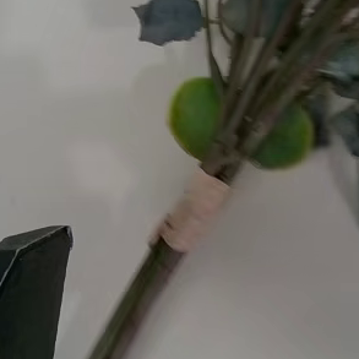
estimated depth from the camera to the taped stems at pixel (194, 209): 16.5 cm
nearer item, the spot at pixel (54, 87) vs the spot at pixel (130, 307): The spot at pixel (130, 307)
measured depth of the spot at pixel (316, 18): 16.6 cm
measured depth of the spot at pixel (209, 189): 16.5 cm
